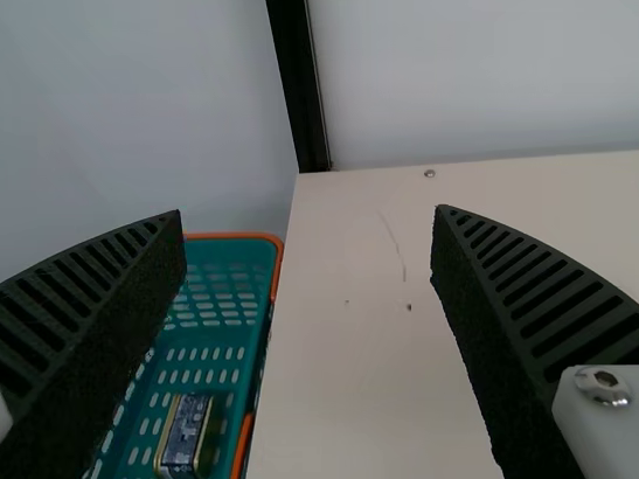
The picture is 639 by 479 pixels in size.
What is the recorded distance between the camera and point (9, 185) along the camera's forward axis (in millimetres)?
699

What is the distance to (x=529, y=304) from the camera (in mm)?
90

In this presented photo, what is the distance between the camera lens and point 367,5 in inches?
19.64

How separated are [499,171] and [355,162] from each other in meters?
0.196

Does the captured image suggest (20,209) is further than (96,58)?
Yes

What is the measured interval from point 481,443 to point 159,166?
0.542 metres

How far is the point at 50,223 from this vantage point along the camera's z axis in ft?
2.479

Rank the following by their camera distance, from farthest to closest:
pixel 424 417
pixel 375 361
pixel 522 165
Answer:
pixel 522 165 > pixel 375 361 > pixel 424 417

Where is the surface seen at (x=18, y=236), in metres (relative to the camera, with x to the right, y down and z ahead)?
(-0.506, -0.006, 0.779)

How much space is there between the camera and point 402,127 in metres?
0.603

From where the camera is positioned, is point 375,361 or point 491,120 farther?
point 491,120

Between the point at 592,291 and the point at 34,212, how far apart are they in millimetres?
826

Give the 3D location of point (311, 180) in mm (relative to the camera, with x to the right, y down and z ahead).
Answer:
(-10, -75, 579)

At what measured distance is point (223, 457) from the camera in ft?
1.909

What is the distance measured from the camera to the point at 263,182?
0.674 m

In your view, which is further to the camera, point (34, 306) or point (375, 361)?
point (375, 361)

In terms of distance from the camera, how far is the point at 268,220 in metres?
0.728

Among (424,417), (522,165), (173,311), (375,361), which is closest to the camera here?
(424,417)

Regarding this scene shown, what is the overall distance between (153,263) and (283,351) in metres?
0.313

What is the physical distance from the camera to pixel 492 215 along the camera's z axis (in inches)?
19.52

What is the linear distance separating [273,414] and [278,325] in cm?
8.4

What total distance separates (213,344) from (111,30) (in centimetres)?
44.6

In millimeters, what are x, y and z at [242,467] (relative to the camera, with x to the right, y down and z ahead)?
(-60, 179, 368)
